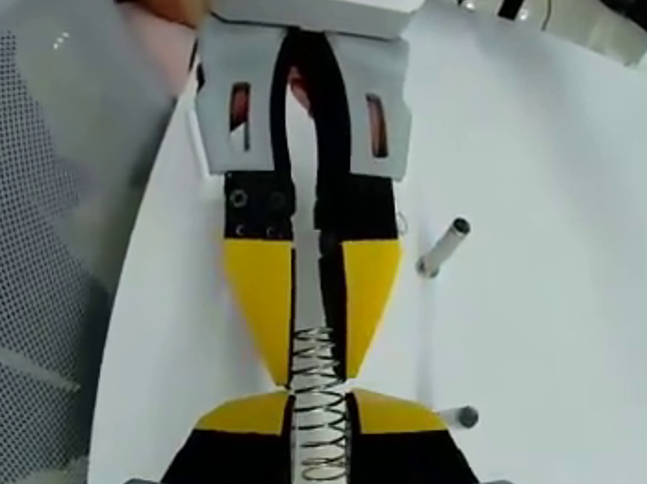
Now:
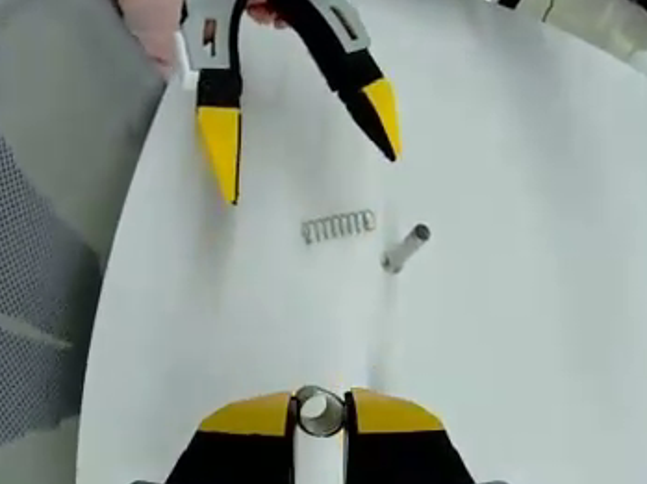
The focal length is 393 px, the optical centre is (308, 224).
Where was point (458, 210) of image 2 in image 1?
[489, 214]
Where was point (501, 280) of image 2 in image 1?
[540, 283]
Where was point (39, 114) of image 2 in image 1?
[46, 122]
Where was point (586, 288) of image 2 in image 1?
[622, 285]
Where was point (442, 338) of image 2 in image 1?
[488, 347]
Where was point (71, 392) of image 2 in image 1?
[80, 432]
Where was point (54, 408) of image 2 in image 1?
[62, 450]
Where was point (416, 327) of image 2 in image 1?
[460, 337]
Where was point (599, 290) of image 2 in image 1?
[634, 285]
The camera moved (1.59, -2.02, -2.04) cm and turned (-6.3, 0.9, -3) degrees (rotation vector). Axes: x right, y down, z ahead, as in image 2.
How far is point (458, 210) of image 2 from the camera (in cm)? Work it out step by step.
In image 1: (489, 214)
Lens distortion: too large to triangulate
Depth by eye ≈ 31.1 cm
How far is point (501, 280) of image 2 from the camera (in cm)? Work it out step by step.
In image 1: (540, 283)
Lens distortion: too large to triangulate
Depth by eye ≈ 28.9 cm
